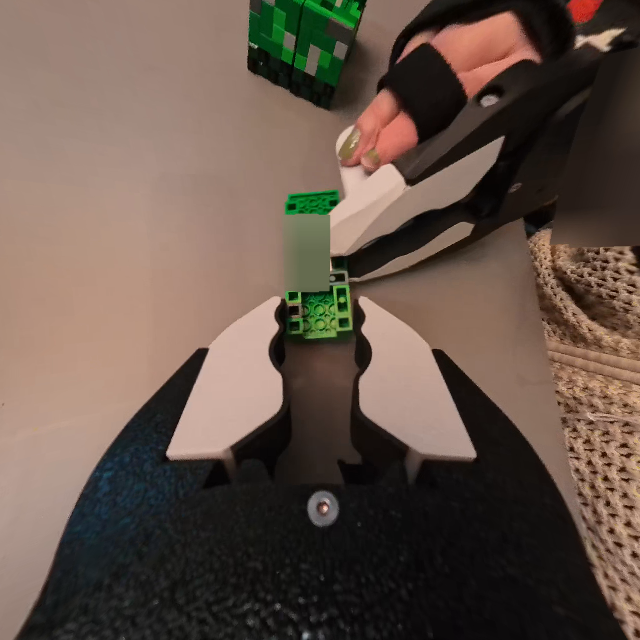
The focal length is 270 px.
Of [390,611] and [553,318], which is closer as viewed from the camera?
[390,611]

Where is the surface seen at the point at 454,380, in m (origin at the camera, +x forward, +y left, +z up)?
(0.082, -0.040, -0.018)

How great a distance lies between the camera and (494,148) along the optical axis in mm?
109

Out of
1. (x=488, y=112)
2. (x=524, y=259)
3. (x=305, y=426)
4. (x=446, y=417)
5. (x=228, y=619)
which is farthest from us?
(x=524, y=259)

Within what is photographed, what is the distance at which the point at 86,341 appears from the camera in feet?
0.416

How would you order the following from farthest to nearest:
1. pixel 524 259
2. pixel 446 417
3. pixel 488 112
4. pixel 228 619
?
pixel 524 259
pixel 488 112
pixel 446 417
pixel 228 619

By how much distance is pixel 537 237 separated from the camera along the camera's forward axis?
0.322 metres

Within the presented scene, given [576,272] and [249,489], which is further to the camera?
[576,272]

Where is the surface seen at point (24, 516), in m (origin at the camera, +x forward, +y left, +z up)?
(0.105, 0.115, -0.076)

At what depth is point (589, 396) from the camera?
19.1 centimetres

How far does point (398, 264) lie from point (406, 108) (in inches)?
2.93

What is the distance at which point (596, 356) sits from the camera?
19.7 cm

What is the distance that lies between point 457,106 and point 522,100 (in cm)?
2.3

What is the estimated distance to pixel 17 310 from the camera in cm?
12.3

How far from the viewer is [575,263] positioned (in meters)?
0.239

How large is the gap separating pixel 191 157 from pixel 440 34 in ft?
0.474

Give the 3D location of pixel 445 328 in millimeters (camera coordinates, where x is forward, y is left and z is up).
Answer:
(185, -85, -6)

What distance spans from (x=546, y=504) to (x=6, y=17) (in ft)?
1.095

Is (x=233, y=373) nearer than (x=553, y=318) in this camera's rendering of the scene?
Yes

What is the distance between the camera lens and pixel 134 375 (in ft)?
0.421

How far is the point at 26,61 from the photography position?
0.513ft

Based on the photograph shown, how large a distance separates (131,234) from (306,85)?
16.5cm

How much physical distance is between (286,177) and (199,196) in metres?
0.059
